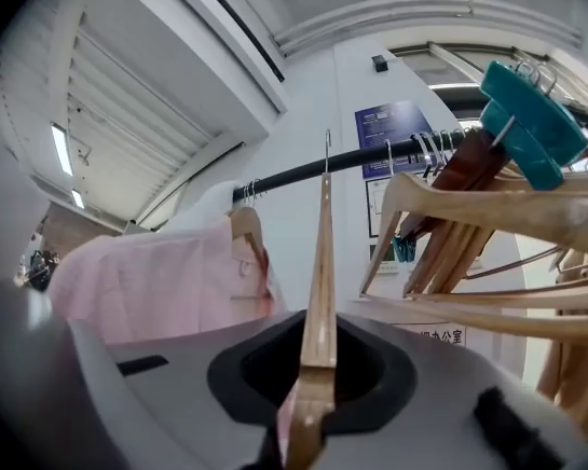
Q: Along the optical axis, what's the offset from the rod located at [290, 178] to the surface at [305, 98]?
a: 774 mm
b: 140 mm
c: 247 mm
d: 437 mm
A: a
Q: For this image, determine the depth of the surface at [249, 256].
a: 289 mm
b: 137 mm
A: a
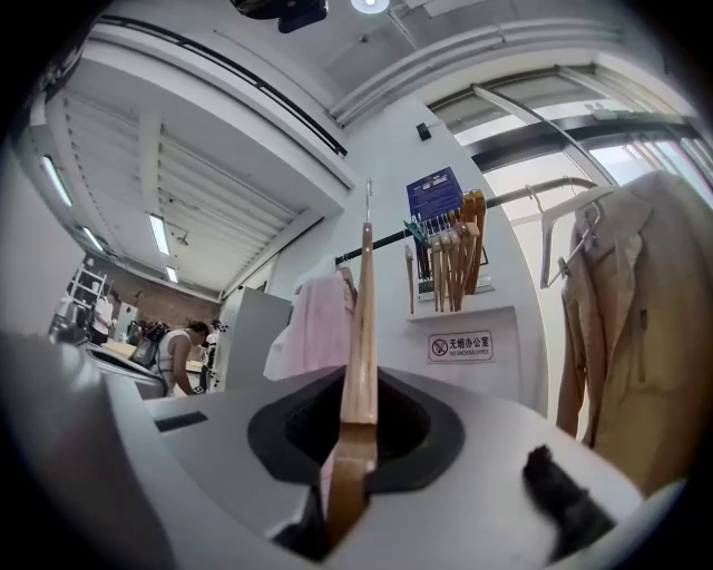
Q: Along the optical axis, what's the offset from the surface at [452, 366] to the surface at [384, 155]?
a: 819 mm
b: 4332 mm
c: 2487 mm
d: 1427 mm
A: a
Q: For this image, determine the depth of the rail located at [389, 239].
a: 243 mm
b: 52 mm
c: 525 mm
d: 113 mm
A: c
